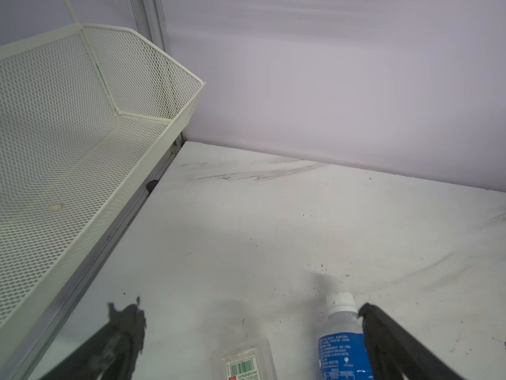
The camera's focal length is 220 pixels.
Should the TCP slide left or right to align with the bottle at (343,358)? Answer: right
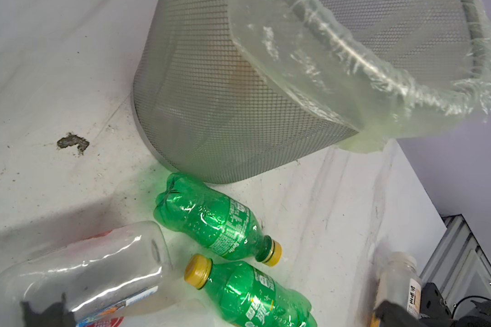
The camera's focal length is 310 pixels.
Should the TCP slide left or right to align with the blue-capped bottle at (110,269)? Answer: left
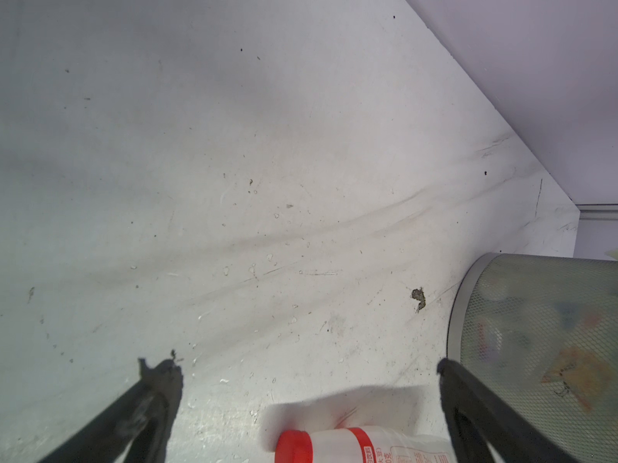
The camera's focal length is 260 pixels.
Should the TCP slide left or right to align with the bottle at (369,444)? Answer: right
